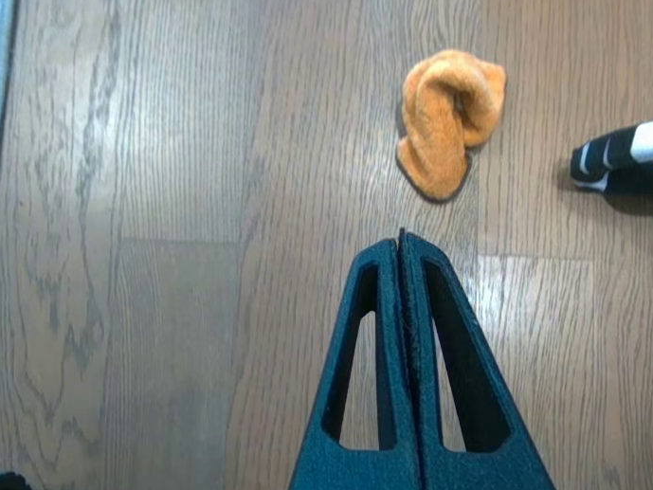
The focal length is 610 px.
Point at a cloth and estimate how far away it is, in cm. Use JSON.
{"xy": [449, 123], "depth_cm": 62.0}
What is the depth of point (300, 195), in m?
0.655
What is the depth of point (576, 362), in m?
0.636
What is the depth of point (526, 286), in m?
0.646
